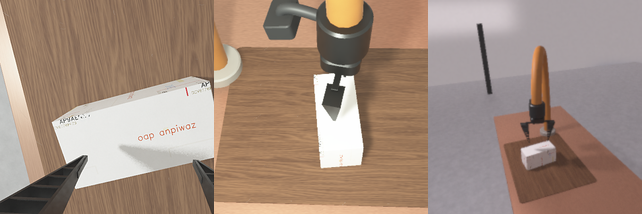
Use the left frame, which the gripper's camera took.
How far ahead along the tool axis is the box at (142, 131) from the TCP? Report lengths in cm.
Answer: Something like 3.4 cm.
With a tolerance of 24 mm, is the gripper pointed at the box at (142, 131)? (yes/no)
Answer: Yes
